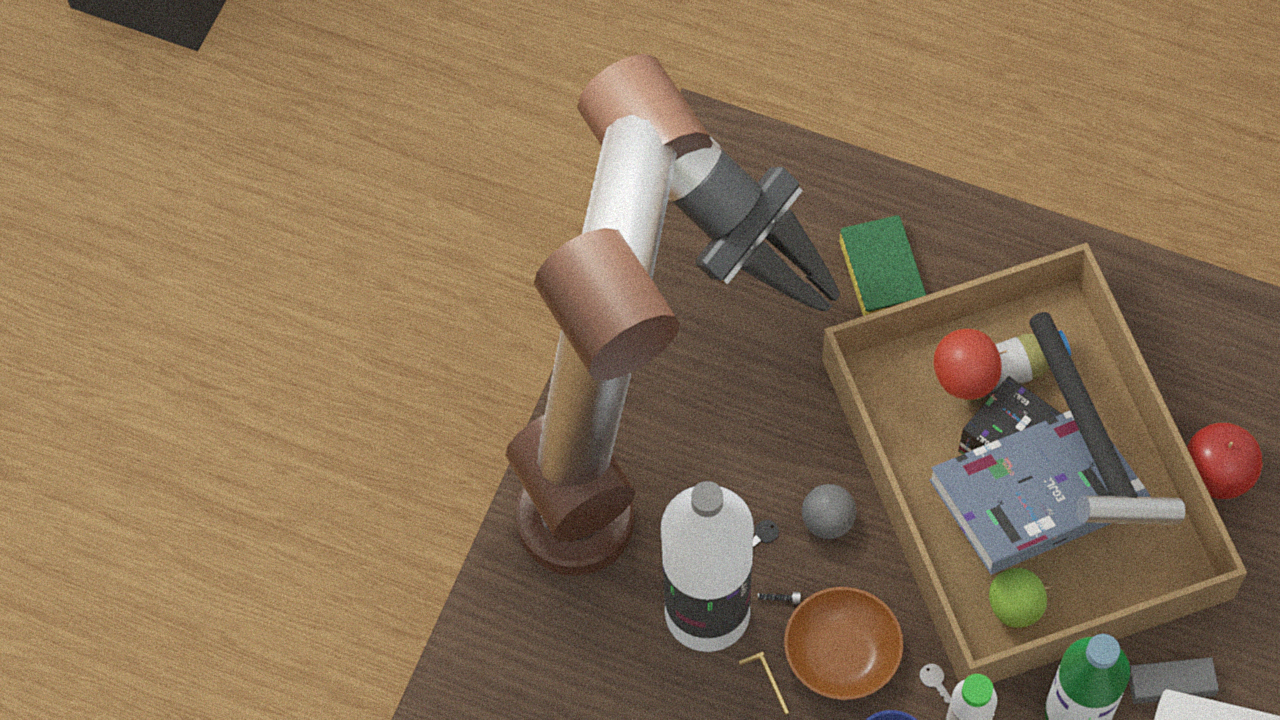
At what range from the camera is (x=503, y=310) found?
3.895m

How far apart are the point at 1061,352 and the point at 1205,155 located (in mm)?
1361

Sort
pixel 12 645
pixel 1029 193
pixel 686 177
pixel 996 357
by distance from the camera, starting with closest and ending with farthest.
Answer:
pixel 686 177 < pixel 996 357 < pixel 12 645 < pixel 1029 193

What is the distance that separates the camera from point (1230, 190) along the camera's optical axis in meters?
3.952

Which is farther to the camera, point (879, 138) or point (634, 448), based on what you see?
point (879, 138)

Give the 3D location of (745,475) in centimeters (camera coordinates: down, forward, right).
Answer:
(12.2, 276.0, 11.2)

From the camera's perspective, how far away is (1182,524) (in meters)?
2.720

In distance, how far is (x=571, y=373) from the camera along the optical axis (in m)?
2.395

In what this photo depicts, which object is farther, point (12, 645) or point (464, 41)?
point (464, 41)

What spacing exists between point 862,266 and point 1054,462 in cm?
32.0

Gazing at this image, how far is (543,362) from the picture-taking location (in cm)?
385.6

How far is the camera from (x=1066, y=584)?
2695 millimetres

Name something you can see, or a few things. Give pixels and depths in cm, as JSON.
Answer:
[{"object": "key", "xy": [934, 680], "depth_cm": 265.3}, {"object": "bowl", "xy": [843, 643], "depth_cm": 267.2}]

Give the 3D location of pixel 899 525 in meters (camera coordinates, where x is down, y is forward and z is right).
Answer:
(0.171, 2.696, 0.269)

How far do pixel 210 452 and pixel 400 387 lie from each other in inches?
11.51

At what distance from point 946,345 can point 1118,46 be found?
1.516m

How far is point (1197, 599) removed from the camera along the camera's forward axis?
264.3 cm

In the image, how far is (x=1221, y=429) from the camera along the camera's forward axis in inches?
106.12
